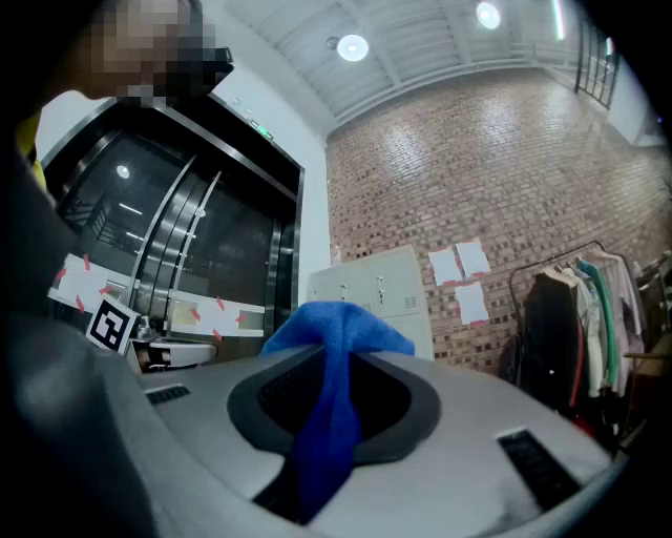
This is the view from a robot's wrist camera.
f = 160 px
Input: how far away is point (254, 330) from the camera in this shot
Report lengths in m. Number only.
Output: 1.09
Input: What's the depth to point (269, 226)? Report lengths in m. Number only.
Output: 1.47
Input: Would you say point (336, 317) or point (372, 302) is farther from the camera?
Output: point (372, 302)
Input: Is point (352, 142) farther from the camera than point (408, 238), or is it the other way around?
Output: point (352, 142)
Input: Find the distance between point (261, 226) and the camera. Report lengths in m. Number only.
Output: 1.40
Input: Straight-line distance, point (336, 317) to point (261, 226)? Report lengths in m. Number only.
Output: 1.54
